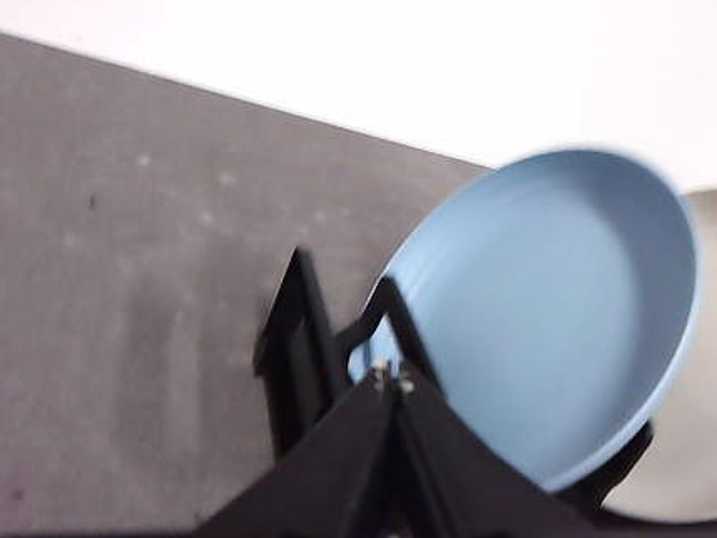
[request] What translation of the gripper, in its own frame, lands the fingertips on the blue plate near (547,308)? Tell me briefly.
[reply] You'd move 0.082 metres right, 0.105 metres down and 0.246 metres forward.
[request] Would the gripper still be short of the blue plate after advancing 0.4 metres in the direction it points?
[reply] no
